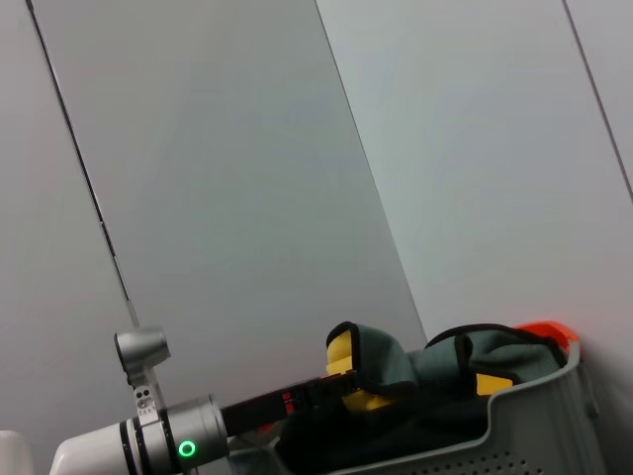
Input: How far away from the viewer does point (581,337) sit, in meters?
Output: 0.661 m
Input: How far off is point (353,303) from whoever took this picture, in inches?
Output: 34.4 in
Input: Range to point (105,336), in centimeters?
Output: 76.9 cm
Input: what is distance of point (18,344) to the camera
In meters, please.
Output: 0.739 m
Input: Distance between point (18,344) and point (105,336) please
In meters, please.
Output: 0.099 m
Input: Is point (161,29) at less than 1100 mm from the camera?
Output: yep
